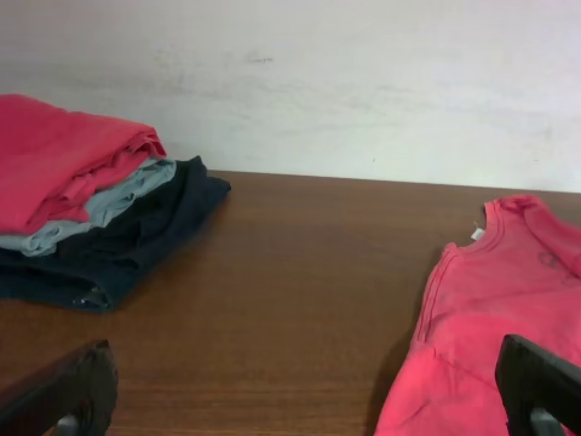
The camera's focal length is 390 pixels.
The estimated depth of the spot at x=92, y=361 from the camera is 87 millimetres.
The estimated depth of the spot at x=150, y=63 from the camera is 557 millimetres.
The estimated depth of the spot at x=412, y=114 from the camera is 582 millimetres.
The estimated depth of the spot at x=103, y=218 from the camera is 402 millimetres.
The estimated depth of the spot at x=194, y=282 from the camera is 387 millimetres.
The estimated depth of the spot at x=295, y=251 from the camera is 445 millimetres.
